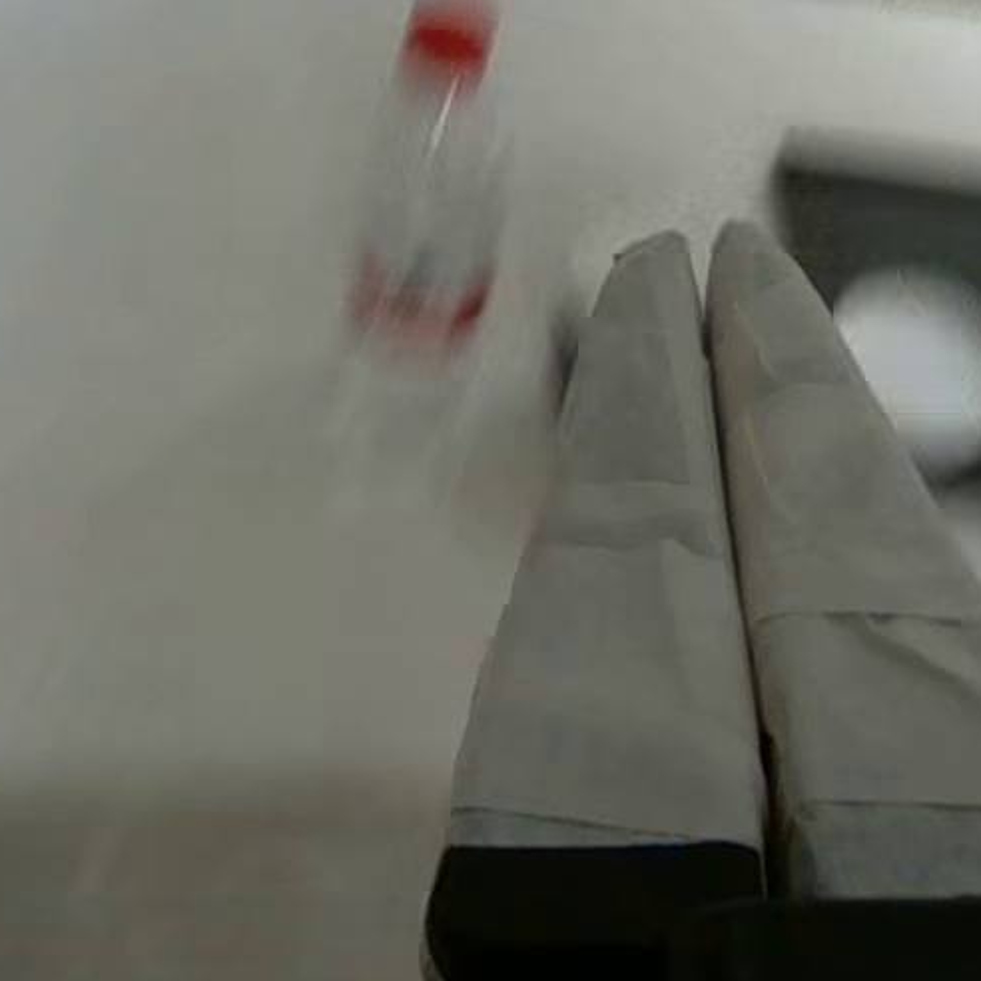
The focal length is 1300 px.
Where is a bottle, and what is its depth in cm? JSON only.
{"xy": [413, 296], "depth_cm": 53.3}
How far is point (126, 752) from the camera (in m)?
0.480
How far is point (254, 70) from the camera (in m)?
0.756
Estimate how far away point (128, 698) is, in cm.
49.4
